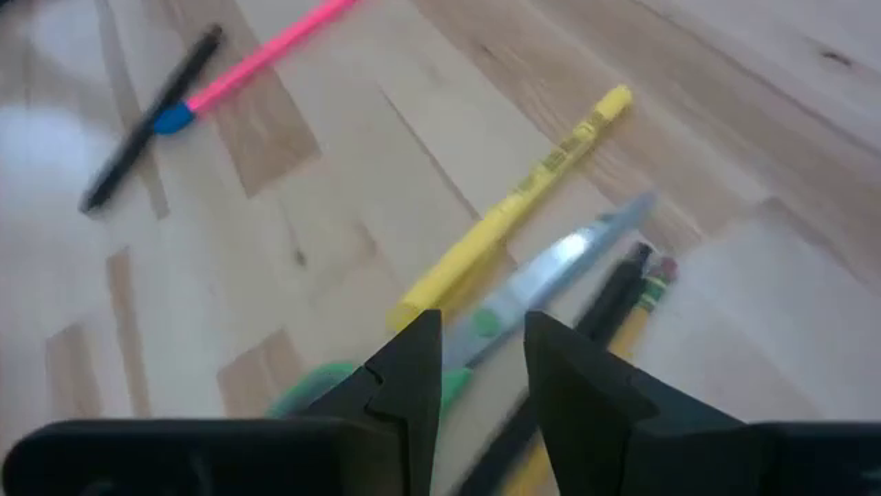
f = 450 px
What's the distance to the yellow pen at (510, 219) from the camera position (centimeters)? Looks like 17.9 cm.
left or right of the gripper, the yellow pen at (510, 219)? The answer is right.
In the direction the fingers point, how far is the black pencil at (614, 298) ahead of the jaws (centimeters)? Around 4.8 cm to go.
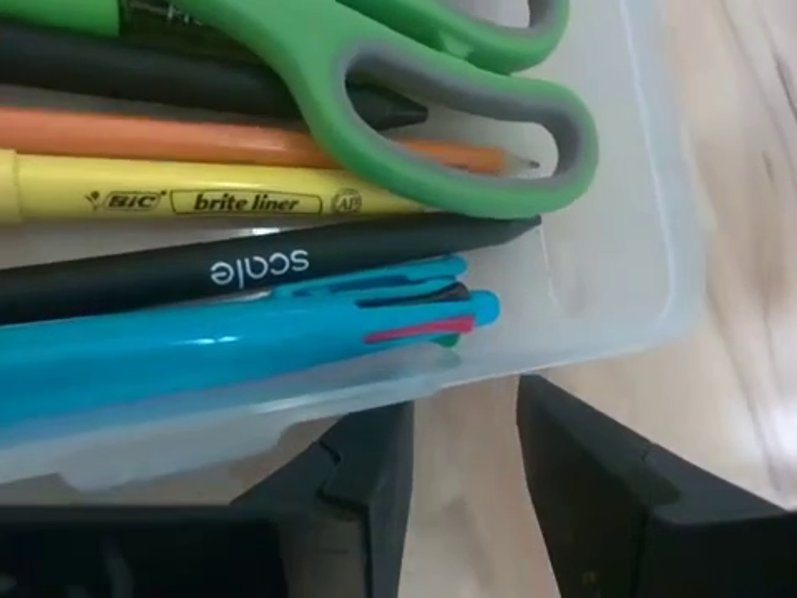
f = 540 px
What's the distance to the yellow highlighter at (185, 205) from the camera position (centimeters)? Looks like 9.3 cm.
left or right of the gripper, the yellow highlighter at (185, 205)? The answer is left.
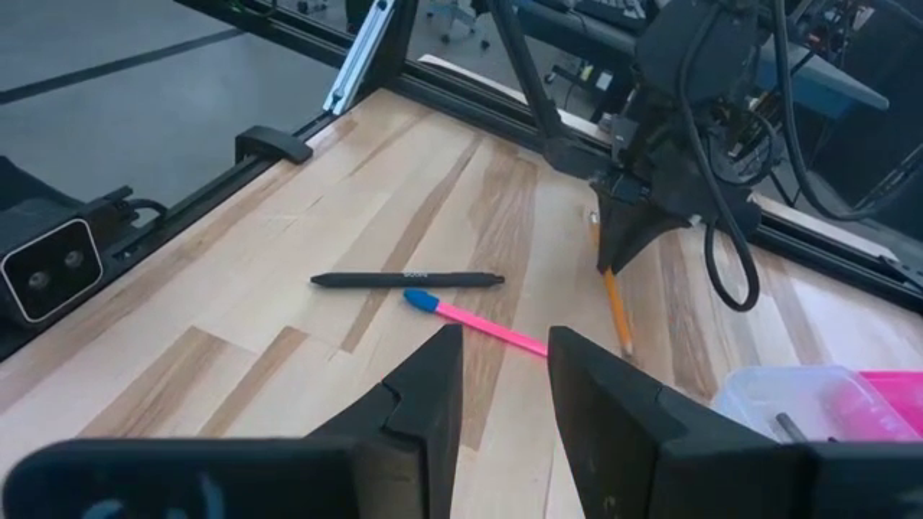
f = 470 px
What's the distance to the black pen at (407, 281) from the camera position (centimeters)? Looks like 33.5 cm.
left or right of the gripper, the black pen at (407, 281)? The answer is left.
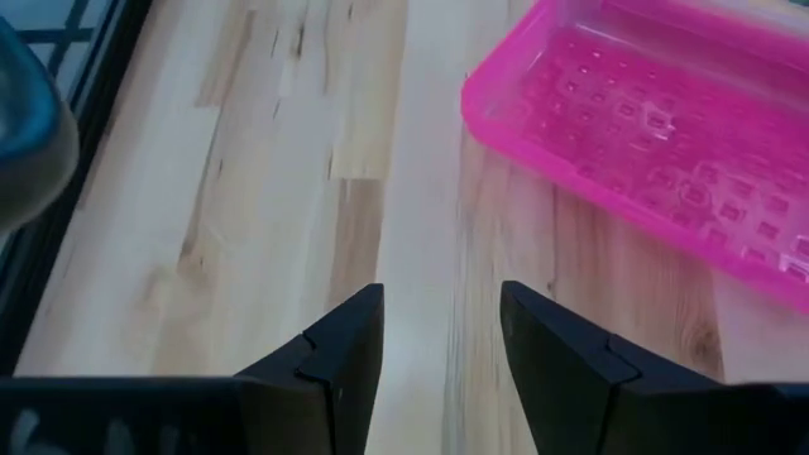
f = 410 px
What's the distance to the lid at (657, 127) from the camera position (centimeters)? Looks like 23.6 cm.
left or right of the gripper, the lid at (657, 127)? The answer is right.
